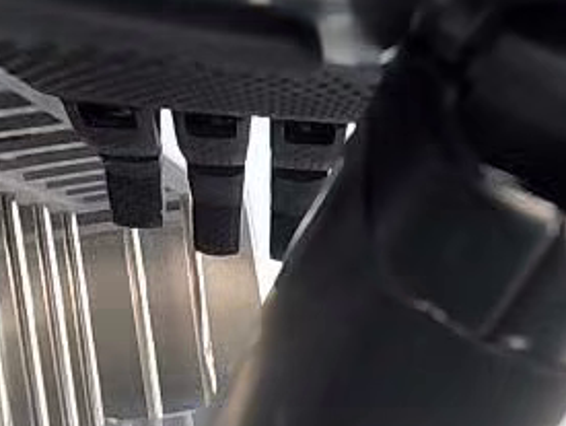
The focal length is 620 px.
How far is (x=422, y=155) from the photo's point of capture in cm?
5.4

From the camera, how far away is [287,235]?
0.530 ft

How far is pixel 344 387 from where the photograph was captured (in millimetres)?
60

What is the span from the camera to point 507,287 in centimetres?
5.3

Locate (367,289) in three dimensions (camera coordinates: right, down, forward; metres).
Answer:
(0.008, 0.007, 0.057)

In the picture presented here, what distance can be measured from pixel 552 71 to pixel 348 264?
0.079ft

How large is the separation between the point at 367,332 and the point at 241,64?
1.14 inches

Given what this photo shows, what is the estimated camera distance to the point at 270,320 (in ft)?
0.23

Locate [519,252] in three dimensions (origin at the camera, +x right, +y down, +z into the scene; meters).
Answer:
(0.020, 0.003, 0.052)

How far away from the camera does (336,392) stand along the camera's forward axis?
0.06 meters

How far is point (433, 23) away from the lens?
54 millimetres

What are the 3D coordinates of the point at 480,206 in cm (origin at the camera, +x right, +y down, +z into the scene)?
(1.6, 0.0, 5.1)

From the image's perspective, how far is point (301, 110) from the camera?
92 millimetres

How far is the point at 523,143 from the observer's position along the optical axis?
2.25 inches
